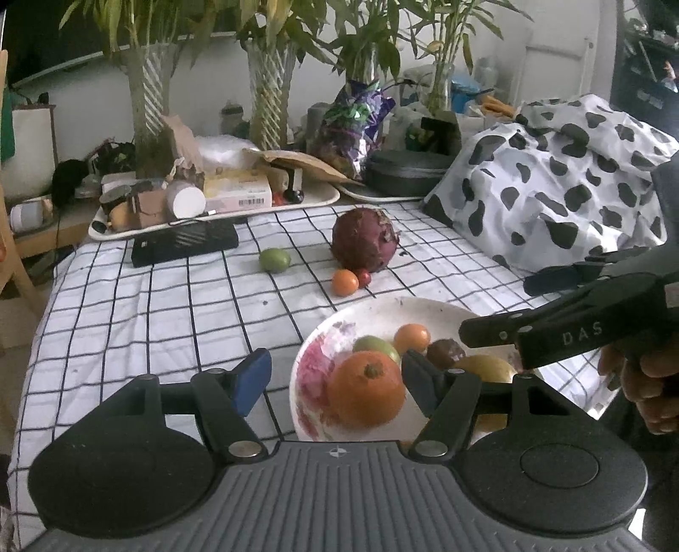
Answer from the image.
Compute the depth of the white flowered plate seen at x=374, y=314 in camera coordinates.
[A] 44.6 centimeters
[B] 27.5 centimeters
B
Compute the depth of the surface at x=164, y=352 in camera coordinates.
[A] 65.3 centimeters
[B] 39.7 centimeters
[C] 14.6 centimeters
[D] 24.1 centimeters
D
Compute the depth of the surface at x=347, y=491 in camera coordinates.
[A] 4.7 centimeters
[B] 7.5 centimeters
A
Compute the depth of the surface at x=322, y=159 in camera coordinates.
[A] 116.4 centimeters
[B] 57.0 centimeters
B
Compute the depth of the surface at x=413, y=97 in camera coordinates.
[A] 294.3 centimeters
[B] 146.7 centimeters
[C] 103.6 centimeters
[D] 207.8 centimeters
C
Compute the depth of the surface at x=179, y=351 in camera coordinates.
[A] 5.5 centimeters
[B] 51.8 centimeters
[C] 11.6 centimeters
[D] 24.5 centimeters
D
